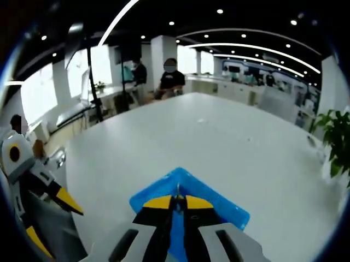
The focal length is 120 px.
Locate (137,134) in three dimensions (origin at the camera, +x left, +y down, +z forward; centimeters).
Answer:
(15.9, -2.5, 45.2)

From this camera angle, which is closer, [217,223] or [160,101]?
[217,223]

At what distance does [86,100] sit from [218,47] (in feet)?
20.101

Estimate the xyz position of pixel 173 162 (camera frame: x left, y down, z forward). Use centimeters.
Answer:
(0.9, 6.3, 31.4)

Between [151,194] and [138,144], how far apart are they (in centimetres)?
23.3

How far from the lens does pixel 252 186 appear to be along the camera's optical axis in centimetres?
22.7

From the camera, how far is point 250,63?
3.632 m

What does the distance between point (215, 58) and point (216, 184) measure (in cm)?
689.0

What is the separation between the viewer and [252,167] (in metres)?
0.277

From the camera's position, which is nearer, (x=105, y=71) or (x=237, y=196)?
(x=237, y=196)

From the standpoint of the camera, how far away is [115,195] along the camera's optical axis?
221 millimetres

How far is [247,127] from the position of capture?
0.481 meters

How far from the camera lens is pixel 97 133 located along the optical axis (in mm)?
474

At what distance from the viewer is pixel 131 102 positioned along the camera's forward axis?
2039 mm

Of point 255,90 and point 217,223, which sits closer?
point 217,223

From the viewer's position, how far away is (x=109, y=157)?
1.091 feet

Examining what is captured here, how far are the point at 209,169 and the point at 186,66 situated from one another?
5460 millimetres
